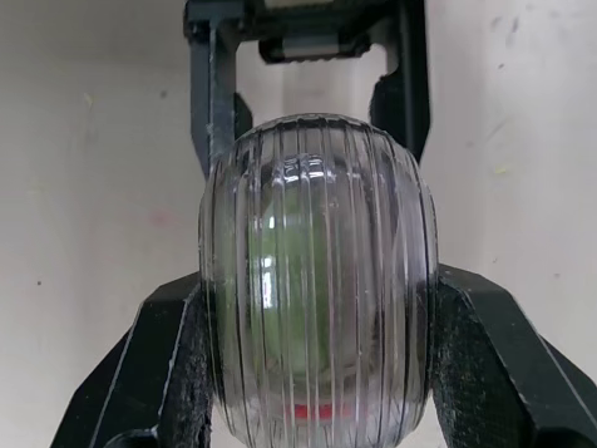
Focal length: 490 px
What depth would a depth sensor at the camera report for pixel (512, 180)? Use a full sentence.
From the viewpoint of this photo, pixel (512, 180) is 22.3 cm away.
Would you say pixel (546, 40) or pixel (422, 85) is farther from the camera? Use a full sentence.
Seen from the camera, of pixel (546, 40) and pixel (422, 85) the further one is pixel (546, 40).
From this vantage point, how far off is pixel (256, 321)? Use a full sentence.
In this image, the depth of pixel (256, 321) is roughly 8.2 cm.
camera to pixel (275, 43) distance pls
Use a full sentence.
Looking through the camera, pixel (275, 43) is about 16.3 cm away.
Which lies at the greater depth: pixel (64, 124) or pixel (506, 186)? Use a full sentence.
Of pixel (64, 124) and pixel (506, 186), the more remote from the camera is pixel (506, 186).
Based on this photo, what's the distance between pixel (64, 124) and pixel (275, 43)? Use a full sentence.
Measured in 3D, the distance from pixel (64, 124) to pixel (275, 43) is 9.2 cm.
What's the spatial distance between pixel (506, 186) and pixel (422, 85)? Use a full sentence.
The actual distance between pixel (506, 186) and pixel (422, 85) is close to 10.0 cm.
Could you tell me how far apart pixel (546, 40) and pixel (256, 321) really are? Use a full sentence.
The distance of pixel (546, 40) from pixel (256, 321) is about 21.5 cm.
